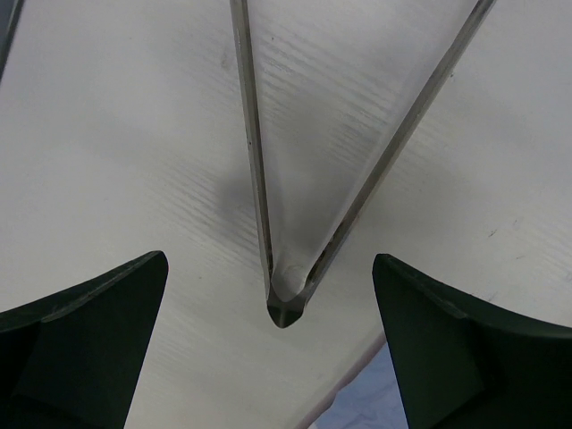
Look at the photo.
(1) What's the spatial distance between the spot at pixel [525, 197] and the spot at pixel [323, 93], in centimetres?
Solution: Looks like 11.6 cm.
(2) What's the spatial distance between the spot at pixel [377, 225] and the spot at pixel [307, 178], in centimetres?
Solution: Looks like 4.6 cm.
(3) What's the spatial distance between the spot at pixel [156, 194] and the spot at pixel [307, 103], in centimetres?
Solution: Looks like 9.5 cm.
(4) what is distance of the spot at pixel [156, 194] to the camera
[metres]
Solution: About 0.193 m from the camera.
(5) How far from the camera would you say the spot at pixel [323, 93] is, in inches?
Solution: Looks like 6.7 in.
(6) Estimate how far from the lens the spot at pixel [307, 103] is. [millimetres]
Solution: I'd say 172 mm.
